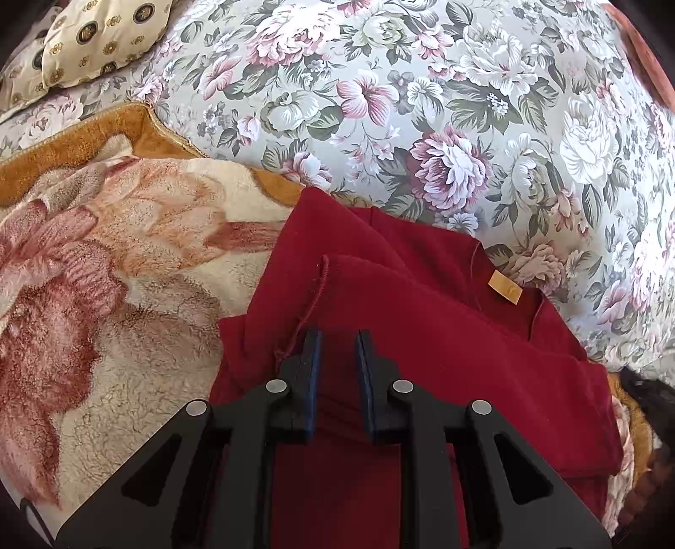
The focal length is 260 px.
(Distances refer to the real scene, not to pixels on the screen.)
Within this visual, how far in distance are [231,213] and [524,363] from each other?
0.27 metres

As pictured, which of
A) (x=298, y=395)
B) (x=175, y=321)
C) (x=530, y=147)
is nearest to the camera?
(x=298, y=395)

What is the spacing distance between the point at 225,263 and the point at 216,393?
0.09m

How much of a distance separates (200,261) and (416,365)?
0.14m

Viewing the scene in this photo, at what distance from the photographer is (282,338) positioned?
0.368 feet

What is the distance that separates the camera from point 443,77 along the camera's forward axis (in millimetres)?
192

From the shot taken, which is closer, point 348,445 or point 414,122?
point 348,445

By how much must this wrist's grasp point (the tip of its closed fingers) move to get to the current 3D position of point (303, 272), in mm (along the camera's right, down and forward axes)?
(-16, -37, 9)

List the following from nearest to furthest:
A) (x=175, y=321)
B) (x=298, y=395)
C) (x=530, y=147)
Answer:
(x=298, y=395) < (x=175, y=321) < (x=530, y=147)

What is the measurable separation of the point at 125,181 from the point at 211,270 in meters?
0.15

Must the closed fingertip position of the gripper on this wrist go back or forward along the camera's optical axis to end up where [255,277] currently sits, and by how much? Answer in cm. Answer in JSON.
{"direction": "forward", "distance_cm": 3.0}

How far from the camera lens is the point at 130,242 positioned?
0.463 ft

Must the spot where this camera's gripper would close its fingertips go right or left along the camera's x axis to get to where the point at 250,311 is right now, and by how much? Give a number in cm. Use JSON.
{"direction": "left", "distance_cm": 4.0}

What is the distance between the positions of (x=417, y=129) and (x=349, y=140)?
0.07 metres

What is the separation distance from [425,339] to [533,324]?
0.19 m

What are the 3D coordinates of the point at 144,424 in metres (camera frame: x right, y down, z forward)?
(-0.085, 0.066, 0.078)

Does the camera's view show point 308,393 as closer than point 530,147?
Yes

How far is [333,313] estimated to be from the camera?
123 millimetres

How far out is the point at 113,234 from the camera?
5.46 inches

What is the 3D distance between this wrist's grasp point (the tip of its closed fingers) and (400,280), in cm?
5.1

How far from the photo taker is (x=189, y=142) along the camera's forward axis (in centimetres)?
28.0

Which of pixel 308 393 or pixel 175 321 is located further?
pixel 175 321

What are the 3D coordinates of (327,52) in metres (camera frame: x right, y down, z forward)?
(-0.008, -0.248, 0.209)

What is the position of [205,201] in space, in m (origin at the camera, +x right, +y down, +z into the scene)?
(-0.111, -0.064, 0.197)

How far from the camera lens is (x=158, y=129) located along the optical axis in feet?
0.89

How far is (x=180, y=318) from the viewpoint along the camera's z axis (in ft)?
0.40

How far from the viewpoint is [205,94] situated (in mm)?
245
